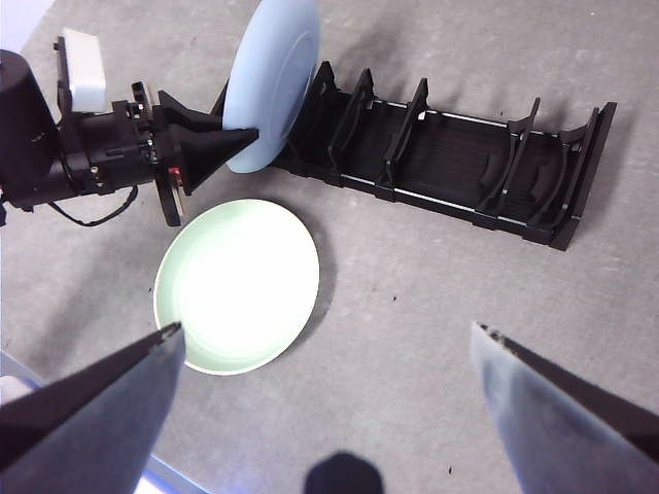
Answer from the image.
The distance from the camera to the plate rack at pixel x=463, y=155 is 51 cm.
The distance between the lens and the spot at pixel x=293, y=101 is 47 cm.
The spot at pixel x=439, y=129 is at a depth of 53 cm.
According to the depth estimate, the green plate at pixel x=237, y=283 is 54 cm from the camera.
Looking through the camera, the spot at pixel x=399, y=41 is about 59 cm away.
